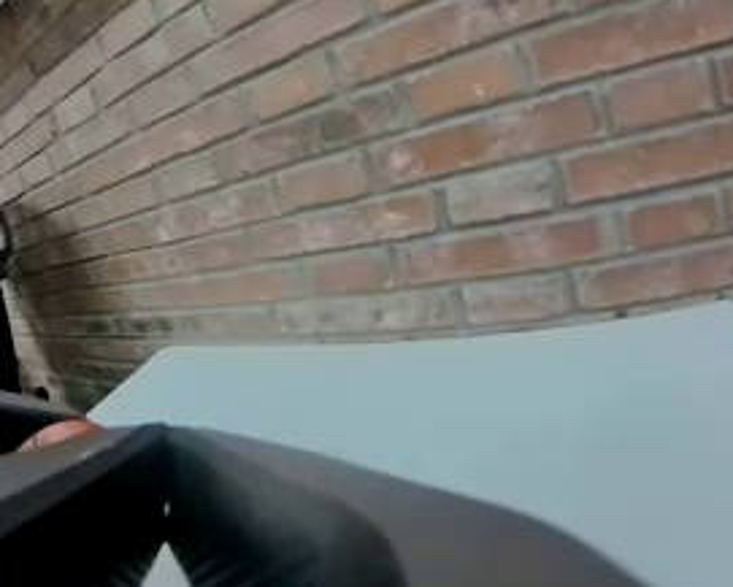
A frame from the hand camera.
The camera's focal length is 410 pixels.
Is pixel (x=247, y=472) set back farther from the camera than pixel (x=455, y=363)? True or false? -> false
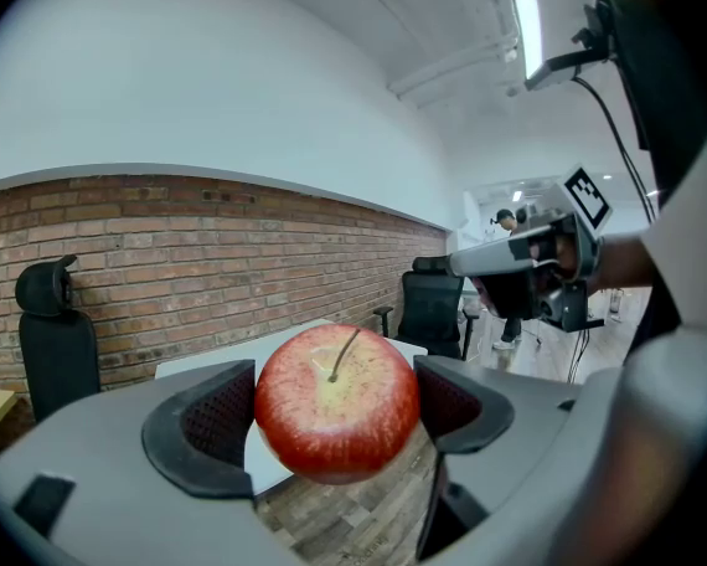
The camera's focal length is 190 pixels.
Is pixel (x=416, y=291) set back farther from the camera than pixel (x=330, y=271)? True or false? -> true
